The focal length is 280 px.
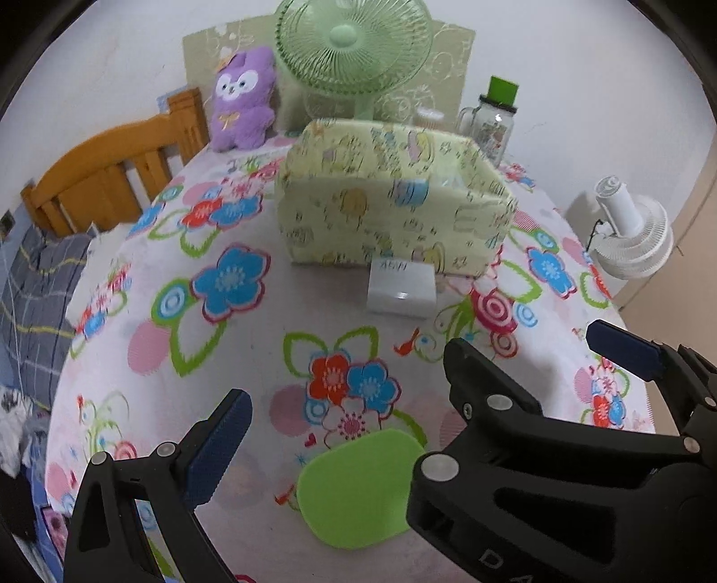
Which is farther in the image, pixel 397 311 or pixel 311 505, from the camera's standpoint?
pixel 397 311

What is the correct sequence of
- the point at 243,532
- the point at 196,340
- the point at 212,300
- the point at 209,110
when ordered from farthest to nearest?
the point at 209,110 > the point at 212,300 > the point at 196,340 > the point at 243,532

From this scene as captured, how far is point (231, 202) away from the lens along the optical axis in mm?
319

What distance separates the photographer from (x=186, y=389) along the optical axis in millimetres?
182

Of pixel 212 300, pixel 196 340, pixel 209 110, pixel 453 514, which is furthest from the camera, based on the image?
pixel 209 110

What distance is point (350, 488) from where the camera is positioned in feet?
0.494

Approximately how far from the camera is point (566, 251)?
31.6cm

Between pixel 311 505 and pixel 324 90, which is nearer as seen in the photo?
pixel 311 505

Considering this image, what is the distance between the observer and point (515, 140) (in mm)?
488

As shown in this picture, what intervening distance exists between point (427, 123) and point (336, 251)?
0.379m

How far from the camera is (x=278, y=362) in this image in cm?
20.3

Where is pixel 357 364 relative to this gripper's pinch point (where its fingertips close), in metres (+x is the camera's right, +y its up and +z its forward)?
(-0.003, -0.004, 0.076)

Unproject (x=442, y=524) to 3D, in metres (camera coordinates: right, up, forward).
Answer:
(0.017, -0.045, 0.045)

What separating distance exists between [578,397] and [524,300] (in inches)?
4.59

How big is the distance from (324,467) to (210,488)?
104mm

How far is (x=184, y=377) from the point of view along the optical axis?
187mm

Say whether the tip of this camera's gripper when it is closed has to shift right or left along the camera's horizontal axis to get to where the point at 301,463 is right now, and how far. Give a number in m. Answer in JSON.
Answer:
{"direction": "left", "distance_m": 0.040}

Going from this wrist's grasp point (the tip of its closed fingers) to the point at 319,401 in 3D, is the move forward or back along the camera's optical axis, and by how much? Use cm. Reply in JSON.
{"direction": "forward", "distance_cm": 5.9}

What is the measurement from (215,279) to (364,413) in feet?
0.621

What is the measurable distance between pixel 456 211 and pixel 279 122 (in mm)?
500

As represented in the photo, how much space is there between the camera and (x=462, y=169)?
0.281 metres

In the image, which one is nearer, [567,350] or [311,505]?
[311,505]

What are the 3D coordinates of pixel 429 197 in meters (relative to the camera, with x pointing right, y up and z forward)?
(0.049, 0.084, 0.184)

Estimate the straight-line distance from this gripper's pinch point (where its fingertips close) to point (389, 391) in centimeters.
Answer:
7.1

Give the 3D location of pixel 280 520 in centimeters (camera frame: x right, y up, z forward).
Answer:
(-5.3, -13.6, 13.9)

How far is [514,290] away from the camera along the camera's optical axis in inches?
10.24

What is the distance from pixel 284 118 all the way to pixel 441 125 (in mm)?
325
